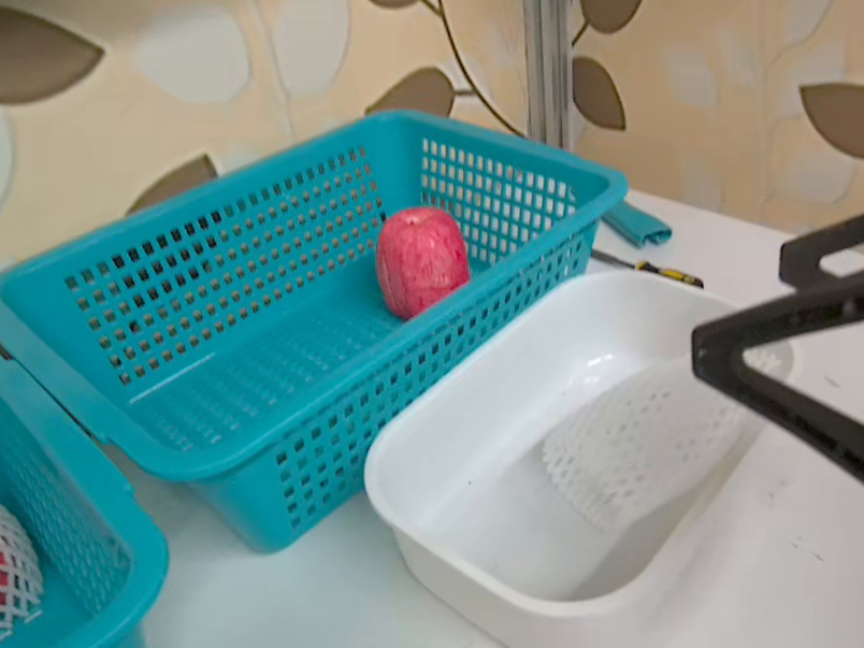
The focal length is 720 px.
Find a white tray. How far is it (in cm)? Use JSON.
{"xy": [485, 490], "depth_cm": 42.9}
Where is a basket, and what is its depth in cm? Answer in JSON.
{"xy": [205, 329], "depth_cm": 53.1}
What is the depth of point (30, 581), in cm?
37.5
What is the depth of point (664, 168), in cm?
76.0
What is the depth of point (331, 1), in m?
0.560
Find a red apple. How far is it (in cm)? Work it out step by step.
Pixel: (420, 253)
Endpoints: (377, 274), (464, 245)
Size in the image = sqrt((464 - 377)^2 + (274 - 245)^2) = 92 px
Physical size: about 6.6 cm
Depth = focal length * physical size / size in the image = 720 * 6.6 / 92 = 51.7 cm
